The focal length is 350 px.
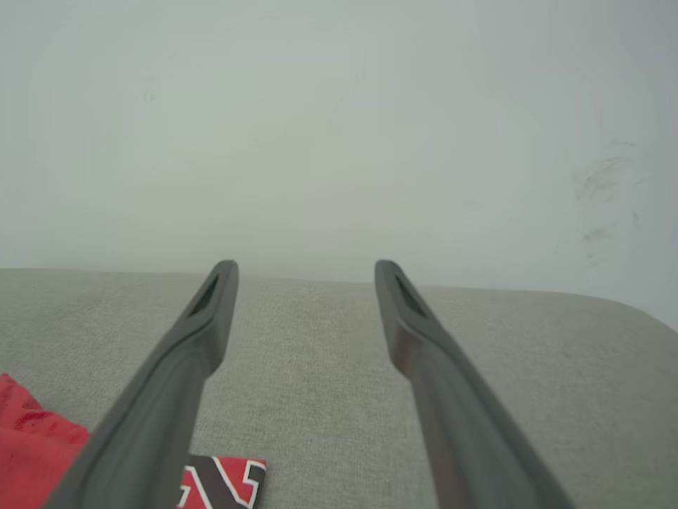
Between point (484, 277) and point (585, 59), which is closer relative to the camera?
point (585, 59)

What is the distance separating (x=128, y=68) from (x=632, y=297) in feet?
3.127

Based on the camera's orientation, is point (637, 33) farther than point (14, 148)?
No

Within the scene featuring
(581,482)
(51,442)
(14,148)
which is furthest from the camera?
(14,148)

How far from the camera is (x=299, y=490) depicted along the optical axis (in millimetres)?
212

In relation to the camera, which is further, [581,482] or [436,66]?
[436,66]

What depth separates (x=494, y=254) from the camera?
0.622 metres

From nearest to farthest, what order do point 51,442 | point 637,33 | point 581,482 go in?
point 51,442 < point 581,482 < point 637,33

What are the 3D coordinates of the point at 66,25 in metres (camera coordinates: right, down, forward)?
(-0.470, -0.397, 0.523)

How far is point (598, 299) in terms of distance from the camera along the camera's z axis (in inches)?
18.87

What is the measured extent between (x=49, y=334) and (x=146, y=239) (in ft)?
1.195

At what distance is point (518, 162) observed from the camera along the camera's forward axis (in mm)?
559

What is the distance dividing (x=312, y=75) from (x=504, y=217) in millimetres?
386

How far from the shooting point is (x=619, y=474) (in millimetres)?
236

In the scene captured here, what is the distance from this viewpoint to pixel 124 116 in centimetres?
57.6

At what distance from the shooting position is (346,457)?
0.770 feet

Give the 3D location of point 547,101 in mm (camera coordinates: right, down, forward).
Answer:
(302, -223, 521)

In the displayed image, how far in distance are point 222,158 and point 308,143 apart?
15.8 cm

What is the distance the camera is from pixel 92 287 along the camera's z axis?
0.445 m

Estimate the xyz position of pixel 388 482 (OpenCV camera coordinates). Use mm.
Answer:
(31, 144, 222)

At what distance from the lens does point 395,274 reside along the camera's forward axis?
0.101 meters

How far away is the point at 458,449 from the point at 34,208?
3.040ft

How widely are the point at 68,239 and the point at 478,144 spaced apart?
83.5 cm
